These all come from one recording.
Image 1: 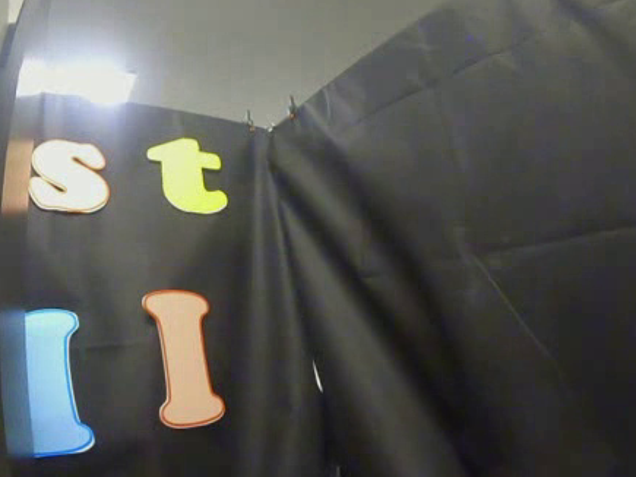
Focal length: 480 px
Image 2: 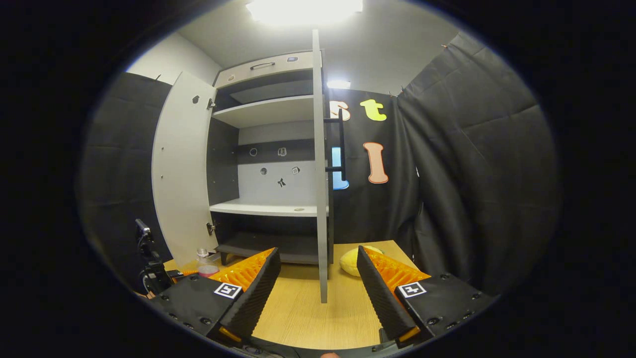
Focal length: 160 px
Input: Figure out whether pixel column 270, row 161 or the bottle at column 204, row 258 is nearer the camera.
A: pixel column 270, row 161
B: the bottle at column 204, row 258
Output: B: the bottle at column 204, row 258
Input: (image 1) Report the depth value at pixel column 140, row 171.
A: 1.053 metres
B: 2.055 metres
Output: A: 1.053 metres
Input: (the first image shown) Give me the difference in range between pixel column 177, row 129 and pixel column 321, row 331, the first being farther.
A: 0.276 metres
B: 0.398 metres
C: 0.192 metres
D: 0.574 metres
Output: C: 0.192 metres
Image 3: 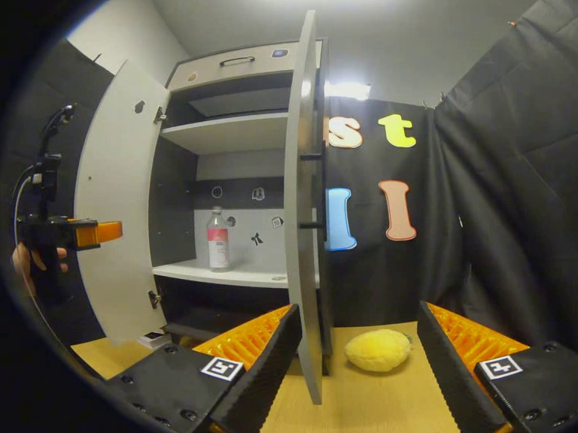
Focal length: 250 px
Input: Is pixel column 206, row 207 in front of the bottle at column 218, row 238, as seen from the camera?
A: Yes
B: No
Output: B: No
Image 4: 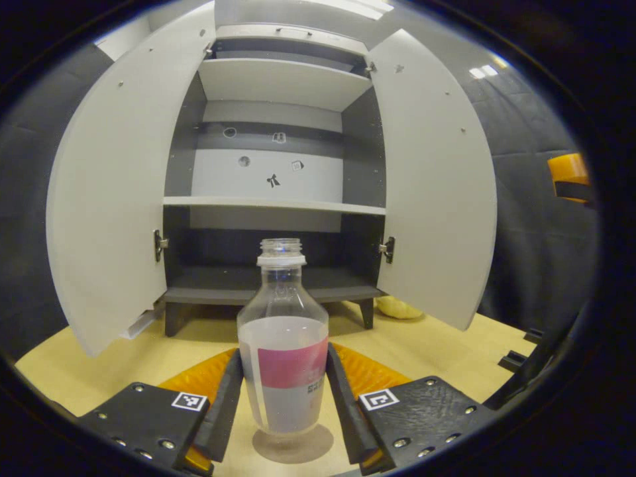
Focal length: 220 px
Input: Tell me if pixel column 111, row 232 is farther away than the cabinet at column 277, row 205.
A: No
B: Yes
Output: A: No
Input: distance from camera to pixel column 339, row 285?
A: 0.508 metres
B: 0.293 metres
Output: A: 0.508 metres
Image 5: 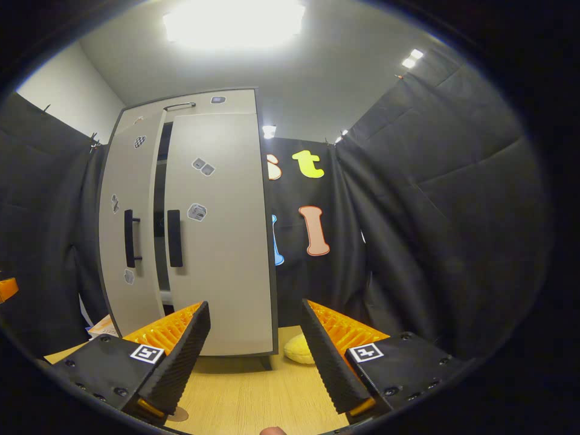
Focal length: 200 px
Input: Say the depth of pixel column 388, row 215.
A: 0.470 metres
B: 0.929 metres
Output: B: 0.929 metres
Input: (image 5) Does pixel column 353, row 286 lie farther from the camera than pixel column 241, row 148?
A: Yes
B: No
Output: A: Yes
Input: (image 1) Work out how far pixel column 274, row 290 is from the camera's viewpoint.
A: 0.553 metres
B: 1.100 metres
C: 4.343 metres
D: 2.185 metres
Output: B: 1.100 metres
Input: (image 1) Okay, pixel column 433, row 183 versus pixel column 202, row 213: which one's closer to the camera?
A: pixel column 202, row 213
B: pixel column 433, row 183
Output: B: pixel column 433, row 183
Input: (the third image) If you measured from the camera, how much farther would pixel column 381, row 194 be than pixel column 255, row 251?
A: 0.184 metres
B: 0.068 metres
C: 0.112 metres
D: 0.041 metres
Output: A: 0.184 metres
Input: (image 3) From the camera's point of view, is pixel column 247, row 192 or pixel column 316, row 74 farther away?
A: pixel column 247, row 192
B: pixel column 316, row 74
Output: A: pixel column 247, row 192
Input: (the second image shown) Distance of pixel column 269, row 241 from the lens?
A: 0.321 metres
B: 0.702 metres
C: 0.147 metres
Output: B: 0.702 metres
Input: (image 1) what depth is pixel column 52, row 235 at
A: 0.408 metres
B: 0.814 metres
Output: B: 0.814 metres
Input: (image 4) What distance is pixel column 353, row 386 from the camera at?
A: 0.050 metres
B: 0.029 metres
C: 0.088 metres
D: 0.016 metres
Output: C: 0.088 metres
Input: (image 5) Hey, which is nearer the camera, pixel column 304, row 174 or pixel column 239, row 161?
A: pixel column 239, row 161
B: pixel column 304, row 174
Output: A: pixel column 239, row 161
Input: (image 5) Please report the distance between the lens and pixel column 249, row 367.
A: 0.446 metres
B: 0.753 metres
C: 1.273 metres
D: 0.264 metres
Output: A: 0.446 metres
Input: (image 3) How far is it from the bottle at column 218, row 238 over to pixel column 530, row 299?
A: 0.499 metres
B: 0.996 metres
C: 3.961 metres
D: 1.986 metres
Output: B: 0.996 metres
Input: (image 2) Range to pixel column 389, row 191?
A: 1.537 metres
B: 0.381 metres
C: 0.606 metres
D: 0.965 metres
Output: D: 0.965 metres
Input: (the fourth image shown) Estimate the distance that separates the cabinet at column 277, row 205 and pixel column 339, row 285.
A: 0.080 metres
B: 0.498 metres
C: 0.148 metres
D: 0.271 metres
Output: D: 0.271 metres
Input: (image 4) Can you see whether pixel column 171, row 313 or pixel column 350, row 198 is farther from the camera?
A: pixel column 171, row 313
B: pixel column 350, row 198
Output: B: pixel column 350, row 198
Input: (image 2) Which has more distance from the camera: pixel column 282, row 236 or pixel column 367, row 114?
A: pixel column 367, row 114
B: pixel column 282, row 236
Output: A: pixel column 367, row 114
